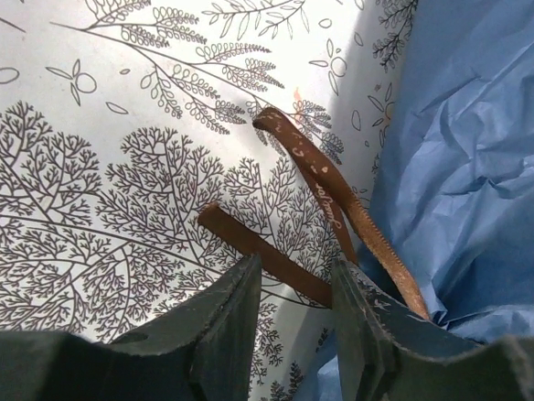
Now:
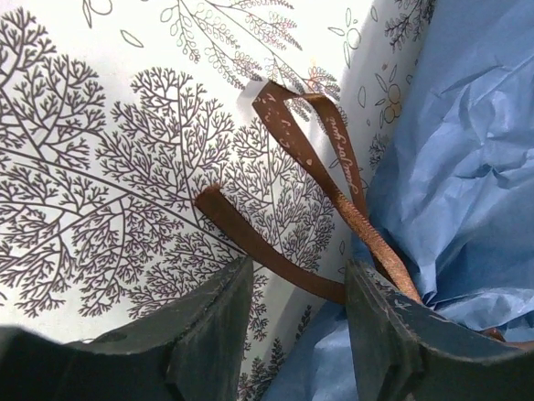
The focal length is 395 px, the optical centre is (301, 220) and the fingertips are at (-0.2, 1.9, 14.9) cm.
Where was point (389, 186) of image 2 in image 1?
[380, 209]
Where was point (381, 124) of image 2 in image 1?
[382, 142]
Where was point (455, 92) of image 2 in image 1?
[434, 110]
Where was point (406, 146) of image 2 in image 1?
[391, 169]
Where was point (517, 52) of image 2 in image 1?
[495, 61]
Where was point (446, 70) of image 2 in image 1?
[423, 89]
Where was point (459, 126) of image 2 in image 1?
[443, 143]
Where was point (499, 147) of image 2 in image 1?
[493, 158]
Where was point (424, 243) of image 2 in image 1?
[418, 263]
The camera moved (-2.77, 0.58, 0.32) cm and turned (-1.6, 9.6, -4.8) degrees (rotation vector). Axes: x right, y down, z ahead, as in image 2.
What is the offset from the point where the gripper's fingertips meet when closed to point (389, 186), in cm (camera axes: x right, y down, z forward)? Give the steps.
In image 1: (380, 209)
Lens distortion: small
With the camera's turn undone = (380, 209) rotated by (1.6, -9.6, 4.8) degrees = (314, 202)
Parallax in x = 314 − 389 = -75 px
Pixels from centre = 314 − 301 = 13 px
Depth = (focal length × move right − pixels from centre × move ahead) ÷ parallax = (395 × (-2.77) − 13 × 0.32) ÷ (-75) = (-1094.15 − 4.16) ÷ (-75) = -1098.31 ÷ (-75) = 14.6 cm
Right of the camera = (x − centre x) × depth ÷ focal length = (389 − 301) × 14.6 ÷ 395 = 3.3 cm
Down from the camera = (y − centre y) × depth ÷ focal length = (186 − 220) × 14.6 ÷ 395 = -1.3 cm
Offset = (right, down, depth) − fingertips = (3.3, -1.3, 14.6) − (-0.2, 1.9, 14.9) = (3.5, -3.2, -0.3) cm
Would closing now pinch that exact spot? no
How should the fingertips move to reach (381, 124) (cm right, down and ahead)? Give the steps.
In image 1: (382, 142)
Lens distortion: small
With the camera's turn undone = (382, 142) rotated by (1.6, -9.6, 4.8) degrees = (322, 136)
Parallax in x = 322 − 381 = -59 px
Pixels from centre = 322 − 301 = 21 px
Depth = (focal length × move right − pixels from centre × move ahead) ÷ parallax = (395 × (-2.77) − 21 × 0.32) ÷ (-59) = (-1094.15 − 6.72) ÷ (-59) = -1100.87 ÷ (-59) = 18.7 cm
Right of the camera = (x − centre x) × depth ÷ focal length = (381 − 301) × 18.7 ÷ 395 = 3.8 cm
Down from the camera = (y − centre y) × depth ÷ focal length = (124 − 220) × 18.7 ÷ 395 = -4.5 cm
Offset = (right, down, depth) − fingertips = (3.8, -4.5, 18.7) − (-0.2, 1.9, 14.9) = (4.0, -6.4, 3.8) cm
Would closing now pinch that exact spot? no
